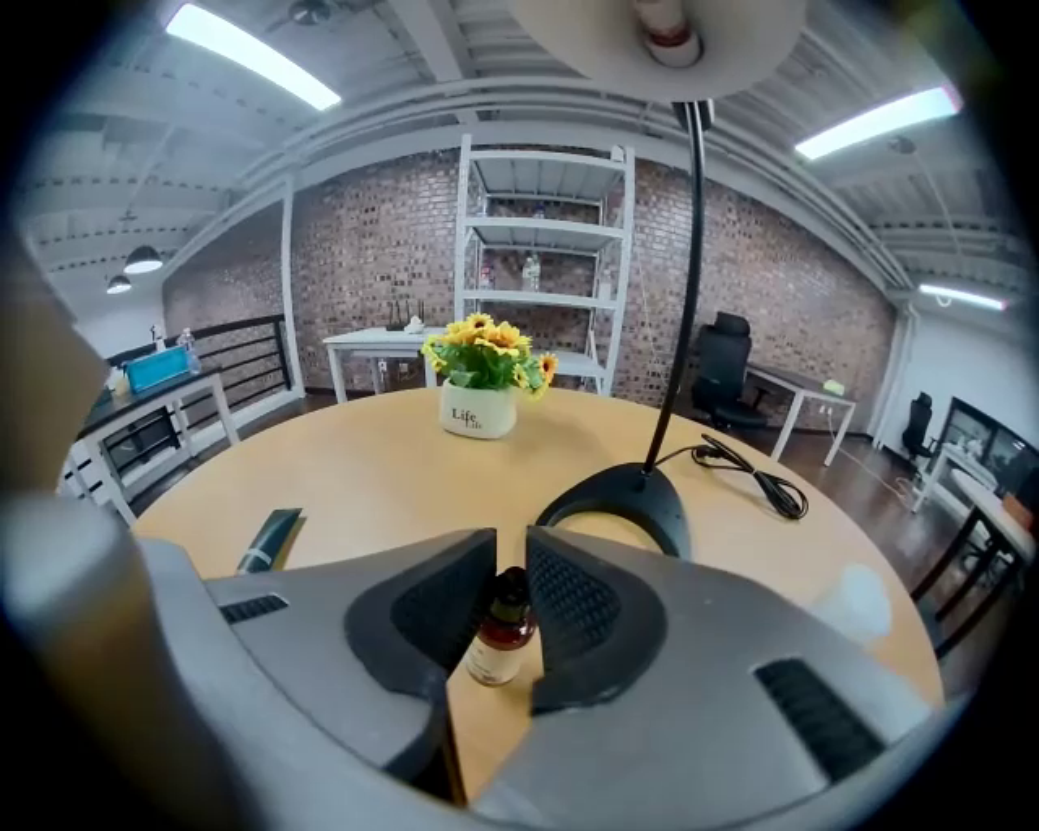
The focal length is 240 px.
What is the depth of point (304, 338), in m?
2.27
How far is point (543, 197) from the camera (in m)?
1.58
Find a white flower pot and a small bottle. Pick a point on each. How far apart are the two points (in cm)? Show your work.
White flower pot: at (478, 414), depth ≈ 36.1 cm
Small bottle: at (507, 630), depth ≈ 9.4 cm
Gap in the image plane ≈ 10.9 cm
Depth gap = 36.1 − 9.4 = 26.7 cm
Total distance = √(gap in the image plane² + depth gap²) = √(10.9² + 26.7²) = 28.8 cm
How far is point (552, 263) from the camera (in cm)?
183.3
